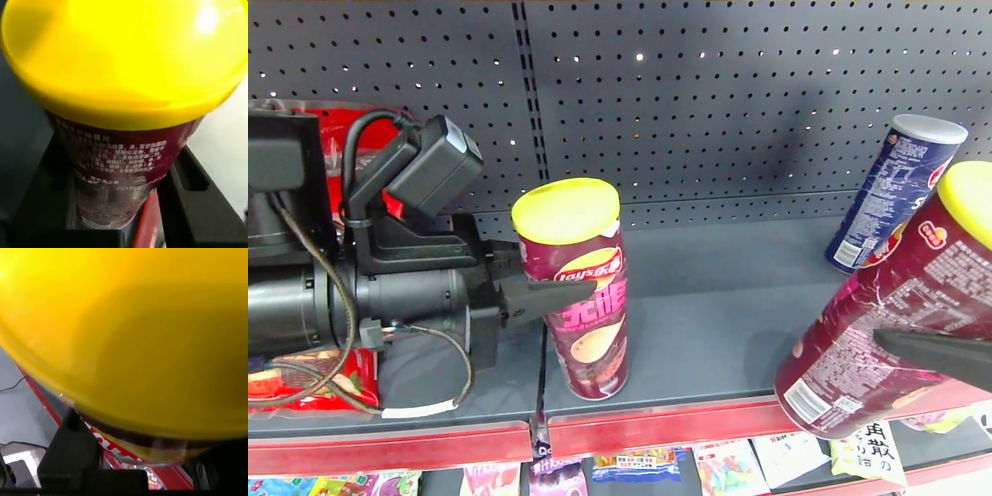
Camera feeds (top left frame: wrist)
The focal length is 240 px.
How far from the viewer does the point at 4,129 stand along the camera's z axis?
28.4cm

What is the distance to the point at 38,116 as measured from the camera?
0.300 m

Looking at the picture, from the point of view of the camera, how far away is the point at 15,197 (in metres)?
0.242

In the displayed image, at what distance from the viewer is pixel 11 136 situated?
280mm

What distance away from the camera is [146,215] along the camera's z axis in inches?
9.63

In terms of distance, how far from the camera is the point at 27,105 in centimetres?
30.8

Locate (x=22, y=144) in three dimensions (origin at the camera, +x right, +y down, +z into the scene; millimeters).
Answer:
(-122, 25, 276)

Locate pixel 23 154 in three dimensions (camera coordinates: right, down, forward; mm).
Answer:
(-117, 36, 269)

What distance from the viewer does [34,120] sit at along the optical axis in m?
0.296

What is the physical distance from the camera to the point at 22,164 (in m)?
0.262

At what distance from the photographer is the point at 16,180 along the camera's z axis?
25.2 centimetres
